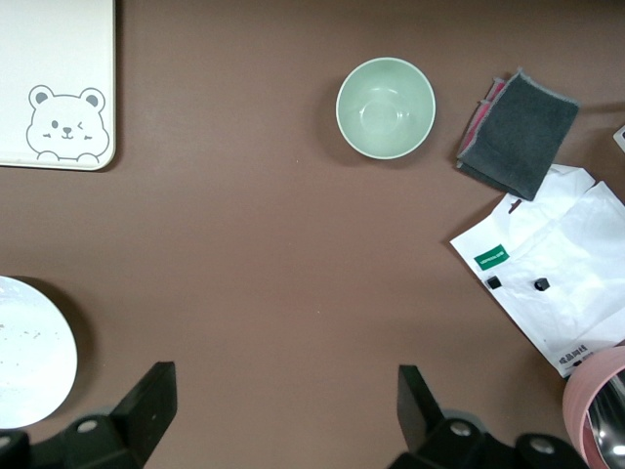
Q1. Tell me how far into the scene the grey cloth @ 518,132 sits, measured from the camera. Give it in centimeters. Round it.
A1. 49 centimeters

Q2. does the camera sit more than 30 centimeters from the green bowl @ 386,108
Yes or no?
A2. yes

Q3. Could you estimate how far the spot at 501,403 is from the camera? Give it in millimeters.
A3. 555 millimeters

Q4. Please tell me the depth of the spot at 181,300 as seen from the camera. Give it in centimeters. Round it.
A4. 55 centimeters

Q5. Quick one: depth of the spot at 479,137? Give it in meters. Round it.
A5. 0.49 meters

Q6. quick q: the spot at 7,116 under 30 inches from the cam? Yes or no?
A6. yes

